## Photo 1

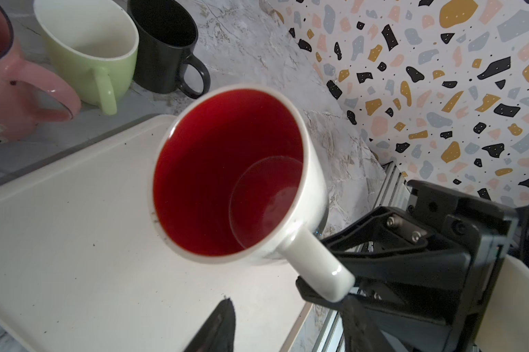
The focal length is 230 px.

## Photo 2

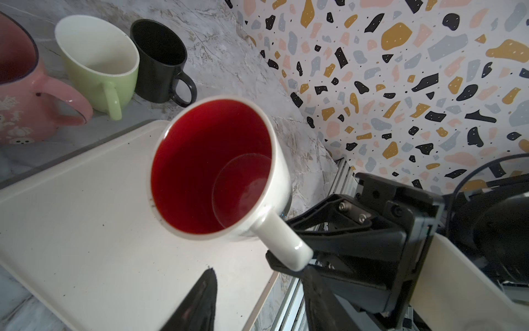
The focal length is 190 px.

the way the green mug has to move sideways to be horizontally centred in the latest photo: right.
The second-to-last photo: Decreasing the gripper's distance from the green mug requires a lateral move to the left.
